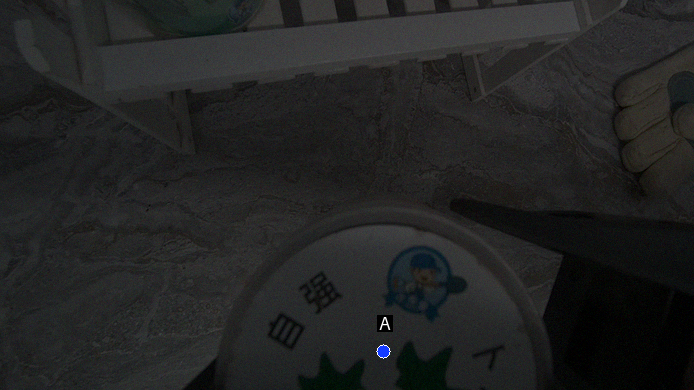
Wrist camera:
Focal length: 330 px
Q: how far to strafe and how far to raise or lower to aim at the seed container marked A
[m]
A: left: 0.001, then up: 0.022
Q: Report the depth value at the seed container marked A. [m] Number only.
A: 0.077
